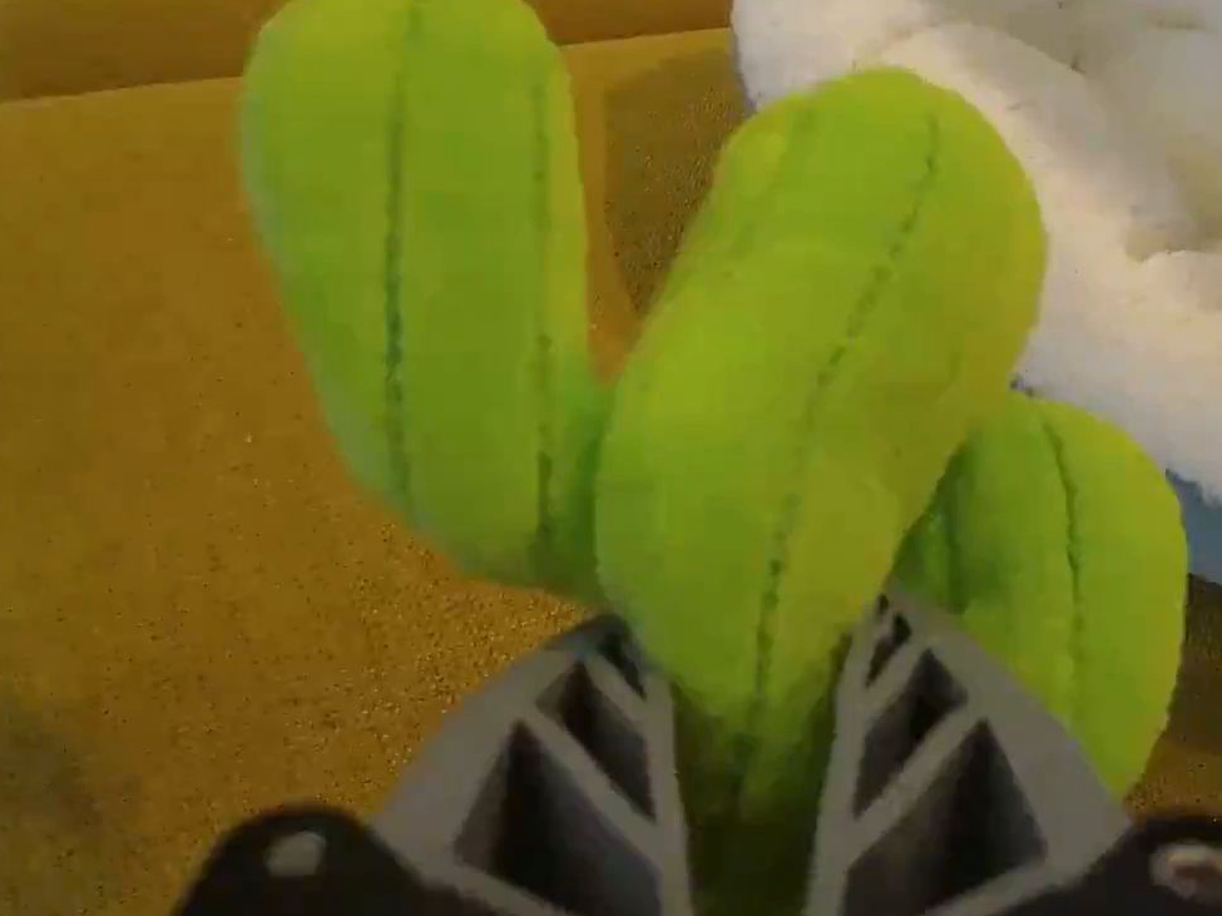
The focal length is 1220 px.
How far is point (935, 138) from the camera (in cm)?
11.2
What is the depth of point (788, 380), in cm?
10.0
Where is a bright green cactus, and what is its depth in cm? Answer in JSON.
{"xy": [815, 434], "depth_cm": 9.9}
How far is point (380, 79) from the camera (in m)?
0.099
